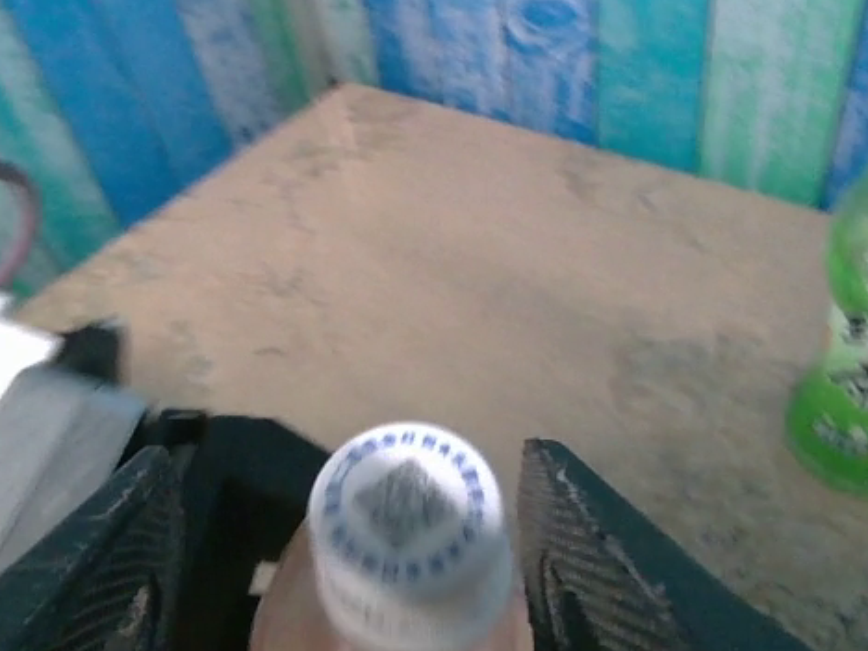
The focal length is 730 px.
Of the two sideways gaps around the green bottle at column 861, row 412, is the gap to the left border the larger one?
Answer: Yes.
Project the centers of the white cap at column 407, row 525 and the green bottle at column 861, row 412 onto the image's horizontal axis. Which end of the resulting interval, right or left, comes from the green bottle at column 861, row 412?
Answer: Right.
Would a depth camera at this viewpoint give the white cap at column 407, row 525 a greater depth reading than the green bottle at column 861, row 412?
Answer: No.
